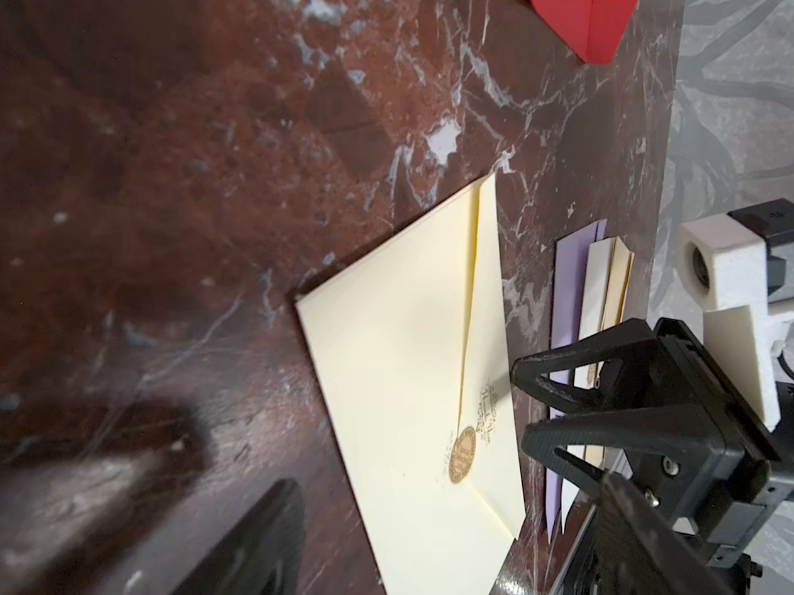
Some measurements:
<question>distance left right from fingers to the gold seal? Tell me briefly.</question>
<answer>Best guess: 6 millimetres to the right.</answer>
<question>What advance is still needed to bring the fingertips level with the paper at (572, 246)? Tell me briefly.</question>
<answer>Approximately 213 millimetres.</answer>
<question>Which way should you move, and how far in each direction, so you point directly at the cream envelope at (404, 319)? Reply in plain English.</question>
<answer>16 millimetres to the left and 1 millimetre up in the gripper's own frame.</answer>
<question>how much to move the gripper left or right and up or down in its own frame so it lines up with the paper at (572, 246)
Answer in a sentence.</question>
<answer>In the end effector's frame, pointing the fingers straight at the paper at (572, 246) calls for a shift of 88 millimetres to the right and 42 millimetres down.</answer>
